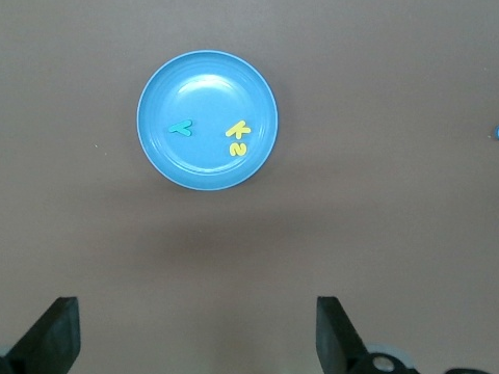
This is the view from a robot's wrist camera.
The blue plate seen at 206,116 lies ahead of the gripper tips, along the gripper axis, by 43 cm.
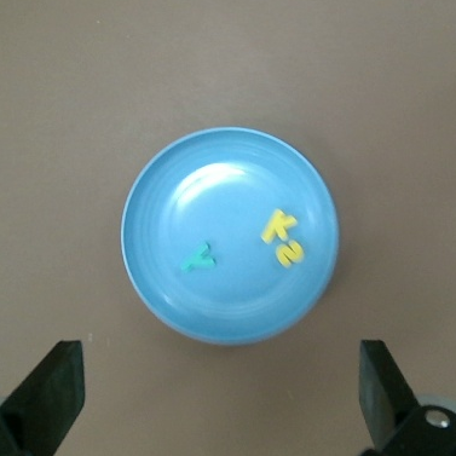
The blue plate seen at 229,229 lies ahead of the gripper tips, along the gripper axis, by 28 cm.
